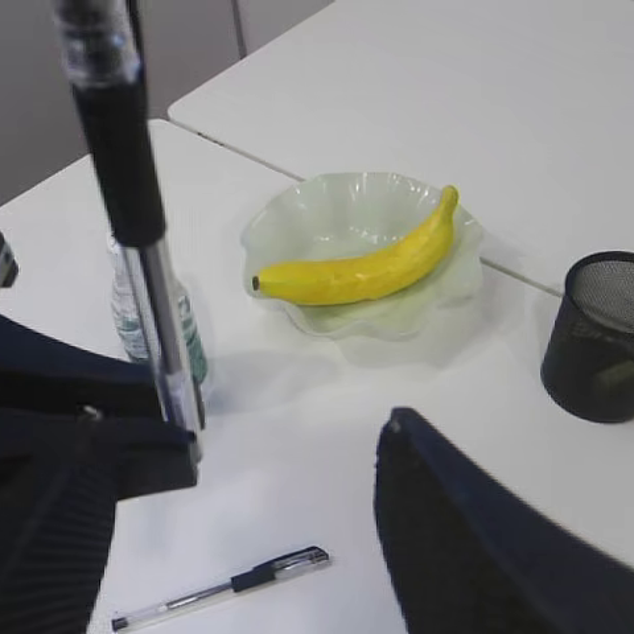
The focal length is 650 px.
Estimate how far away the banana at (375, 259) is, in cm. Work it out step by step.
Real size ≈ 16.8 cm
Edges: (284, 300), (453, 225)
Size in pixels = √((453 − 284)² + (300 − 225)²) = 185 px
Distance from the camera = focal length × real size ÷ size in pixels = 650 × 16.8 ÷ 185 = 59.0 cm
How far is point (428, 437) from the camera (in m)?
0.102
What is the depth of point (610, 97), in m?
0.799
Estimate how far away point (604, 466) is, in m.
0.473
